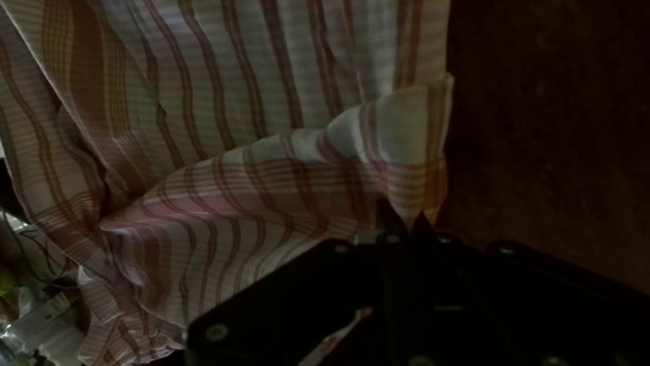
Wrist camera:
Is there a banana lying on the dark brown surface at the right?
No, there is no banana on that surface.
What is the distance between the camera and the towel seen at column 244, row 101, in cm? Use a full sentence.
The range from the camera to the towel seen at column 244, row 101 is 22.4 cm.
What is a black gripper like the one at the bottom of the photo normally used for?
It is normally used for grasping and moving objects.
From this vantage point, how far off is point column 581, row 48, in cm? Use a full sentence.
Point column 581, row 48 lies at roughly 14.0 cm from the camera.
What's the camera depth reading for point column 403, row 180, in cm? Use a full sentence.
From the lens, point column 403, row 180 is about 15.6 cm away.
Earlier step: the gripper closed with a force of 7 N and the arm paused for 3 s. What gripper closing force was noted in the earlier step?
7 N
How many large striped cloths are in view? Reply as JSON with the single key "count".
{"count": 1}
